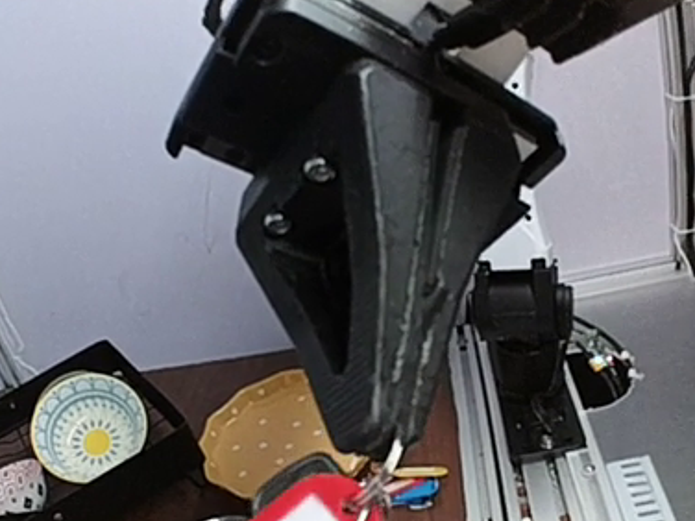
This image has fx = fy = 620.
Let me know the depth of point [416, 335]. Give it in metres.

Roughly 0.117 m.

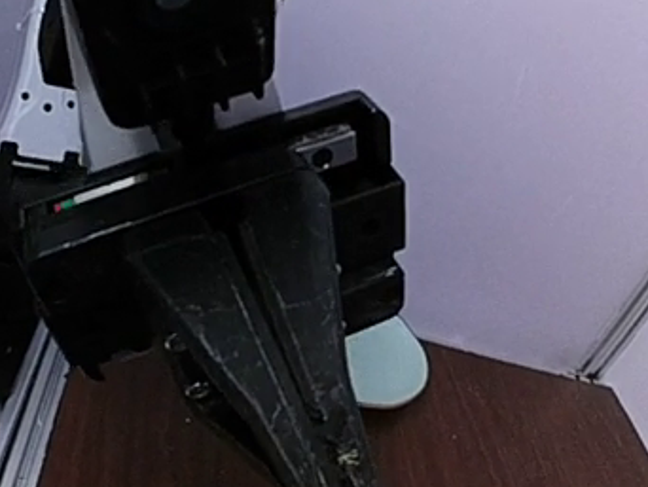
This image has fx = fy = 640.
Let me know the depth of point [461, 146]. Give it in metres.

Roughly 0.706 m.

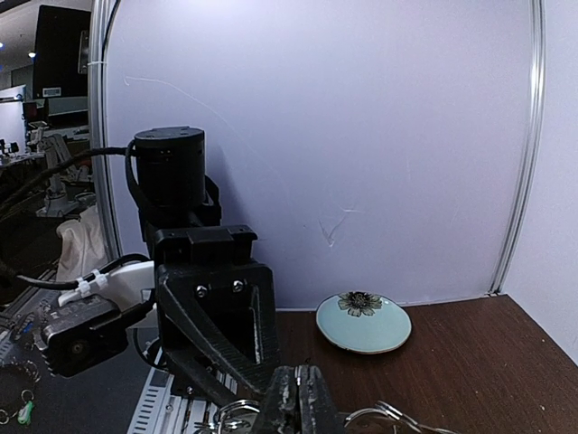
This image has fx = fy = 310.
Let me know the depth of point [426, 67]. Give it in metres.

Roughly 0.556 m.

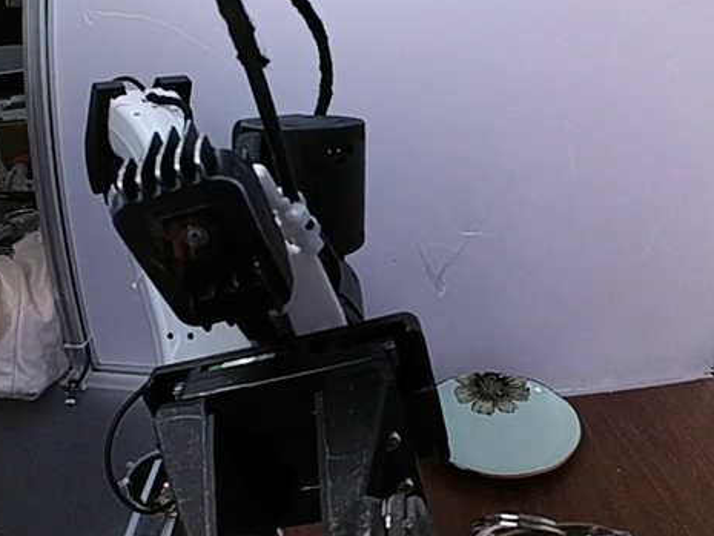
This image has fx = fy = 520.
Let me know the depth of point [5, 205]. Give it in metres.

Roughly 1.076 m.

